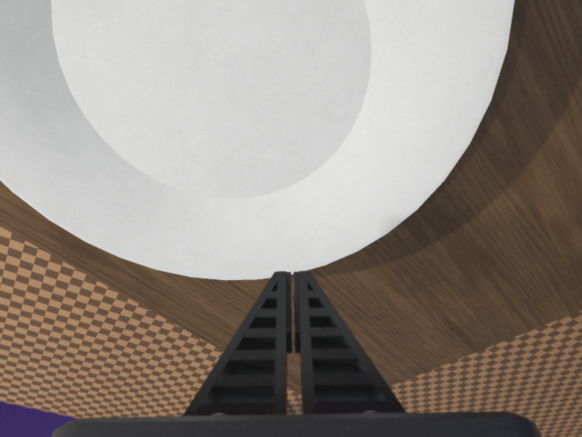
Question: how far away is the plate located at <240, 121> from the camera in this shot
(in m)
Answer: Roughly 0.185 m from the viewpoint.

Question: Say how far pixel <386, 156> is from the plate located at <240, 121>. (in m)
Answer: About 0.077 m apart.

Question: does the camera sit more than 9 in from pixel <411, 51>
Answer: no

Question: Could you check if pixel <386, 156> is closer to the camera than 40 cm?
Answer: yes

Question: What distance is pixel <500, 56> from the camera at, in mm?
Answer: Around 153 mm.

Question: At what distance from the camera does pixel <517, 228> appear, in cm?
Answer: Approximately 23.6 cm.

